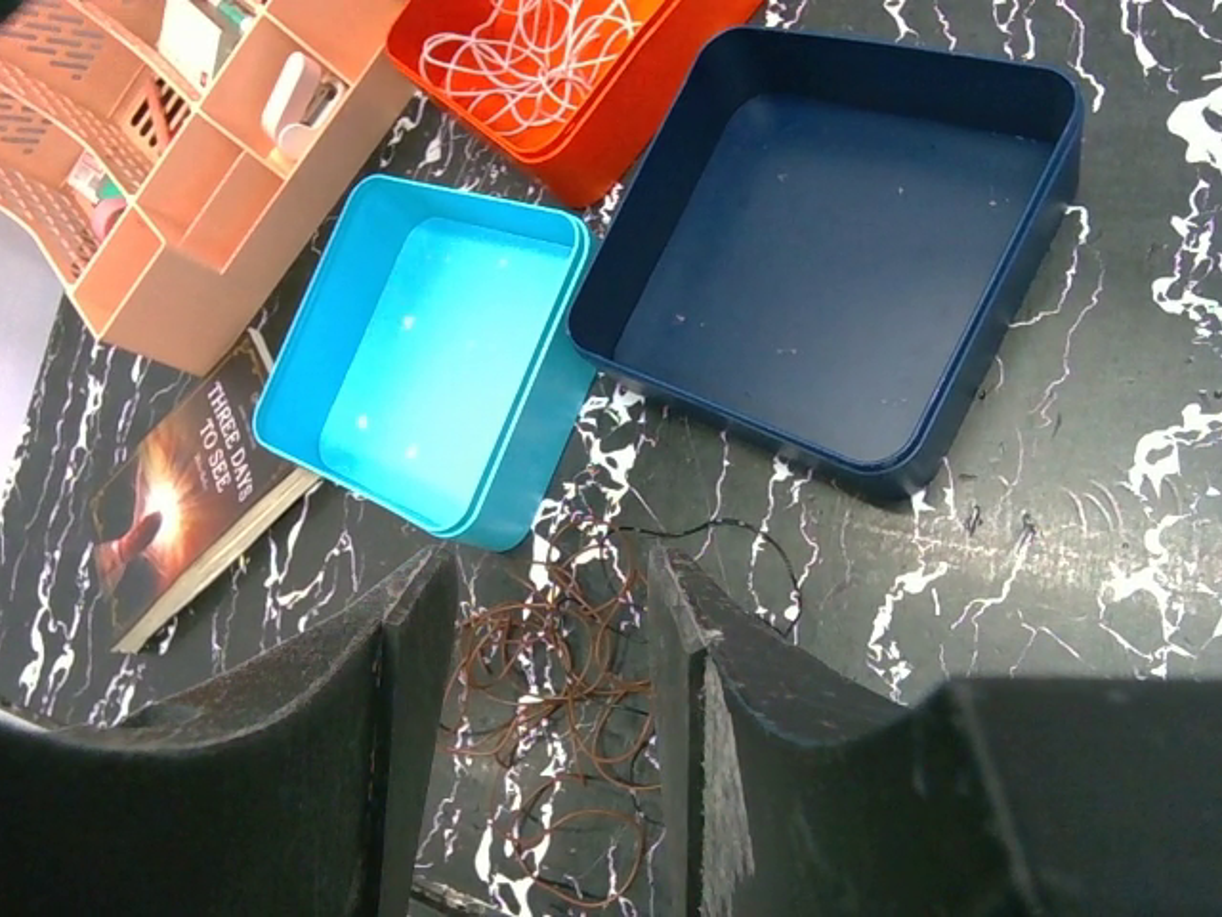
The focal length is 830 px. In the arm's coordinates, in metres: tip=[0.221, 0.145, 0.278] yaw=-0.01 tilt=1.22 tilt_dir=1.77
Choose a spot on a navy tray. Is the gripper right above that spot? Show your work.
Navy tray: at (839, 220)
Going straight down, the gripper lands at: (855, 654)
Error right in the picture ~ 0.014 m
Error up in the picture ~ 0.214 m
Picture right, in the arm's axes = (cos(yaw), sin(yaw)) = (cos(-0.01), sin(-0.01)) = (1.000, -0.010)
Picture up, in the arm's axes = (-sin(yaw), cos(yaw)) = (0.010, 1.000)
Move = error right * picture right + error up * picture up = 0.014 * (1.000, -0.010) + 0.214 * (0.010, 1.000) = (0.016, 0.214) m
New position = tip + move = (0.221, 0.145) + (0.016, 0.214) = (0.237, 0.359) m
Distance to move = sqrt(0.016**2 + 0.214**2) = 0.215 m
Lined up (within 0.02 m)? 0.215 >= 0.02, so no
